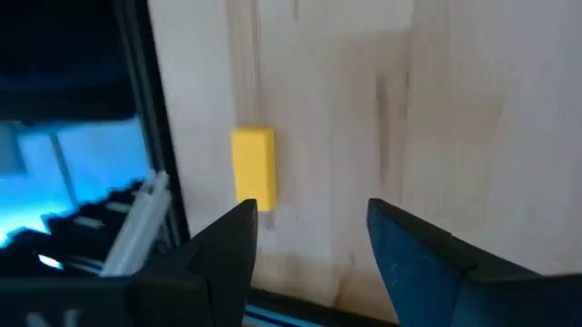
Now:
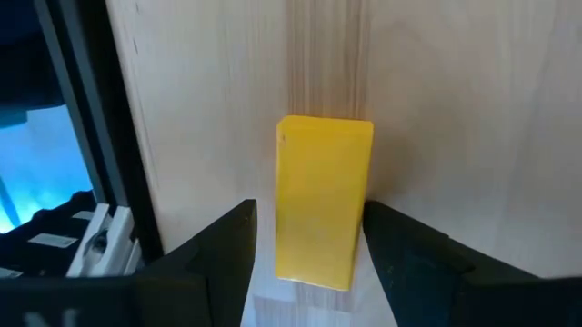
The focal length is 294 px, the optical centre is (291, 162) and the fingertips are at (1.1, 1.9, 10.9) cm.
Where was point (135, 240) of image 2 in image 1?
[168, 191]
